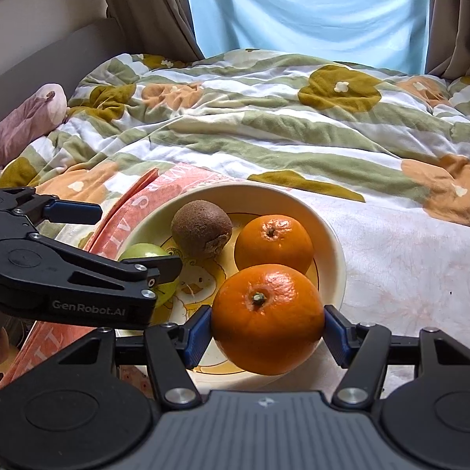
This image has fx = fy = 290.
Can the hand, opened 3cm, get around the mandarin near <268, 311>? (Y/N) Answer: N
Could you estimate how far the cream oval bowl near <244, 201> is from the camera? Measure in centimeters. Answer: about 29.5cm
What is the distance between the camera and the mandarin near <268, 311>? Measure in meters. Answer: about 0.112m
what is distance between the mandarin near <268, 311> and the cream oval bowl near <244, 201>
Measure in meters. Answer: about 0.198m
